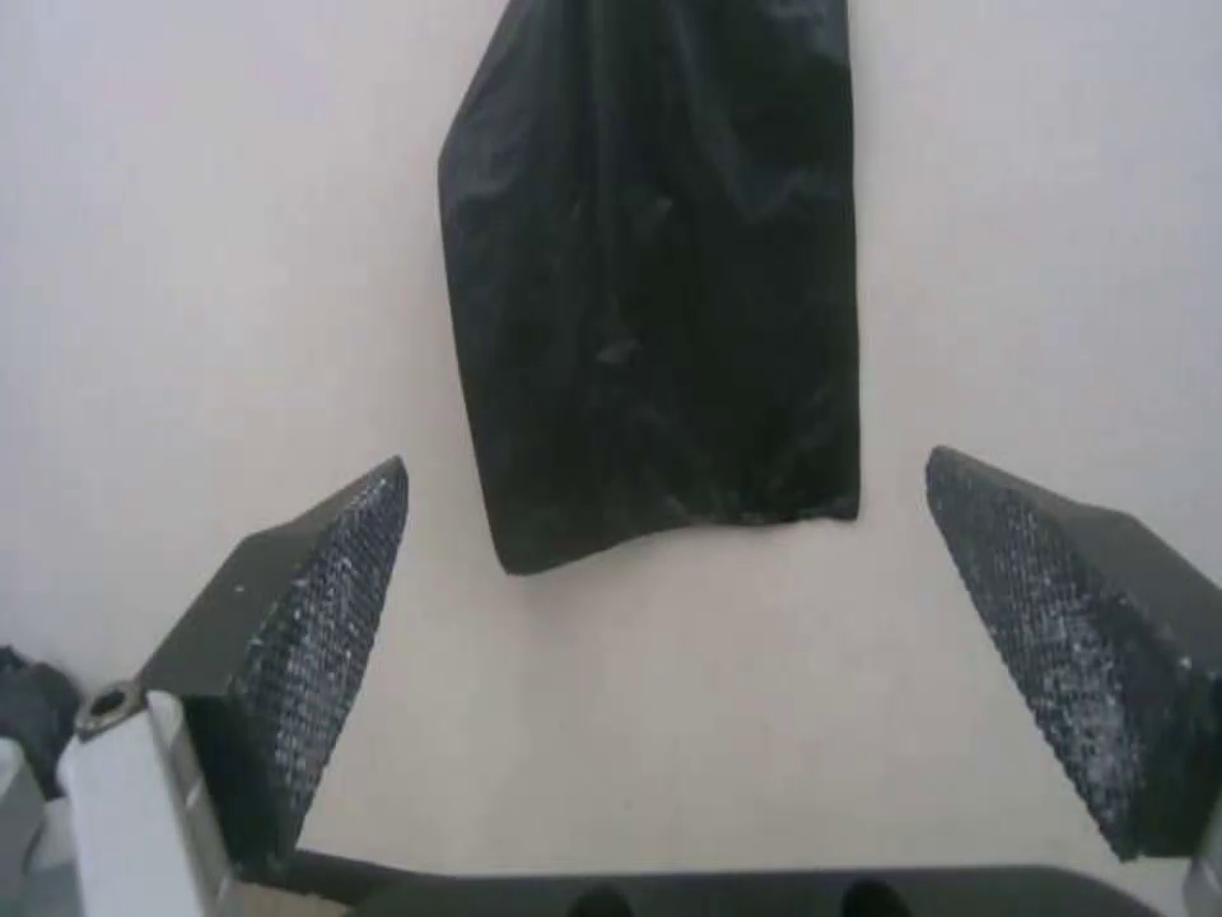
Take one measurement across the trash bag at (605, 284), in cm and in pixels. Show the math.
True span ≈ 27.7 cm
Edges: (449, 288), (854, 279)
Span in pixels = sqrt((854 - 449)^2 + (288 - 279)^2) = 405 px
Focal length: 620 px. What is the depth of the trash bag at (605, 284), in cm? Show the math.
Depth = focal length * true span / span in pixels = 620 * 27.7 / 405 = 42.4 cm
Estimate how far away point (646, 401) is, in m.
0.475
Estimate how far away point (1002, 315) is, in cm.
41.0
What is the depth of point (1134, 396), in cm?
40.6
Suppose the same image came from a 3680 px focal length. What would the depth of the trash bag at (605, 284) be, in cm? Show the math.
Depth = focal length * true span / span in pixels = 3680 * 27.7 / 405 = 251.7 cm
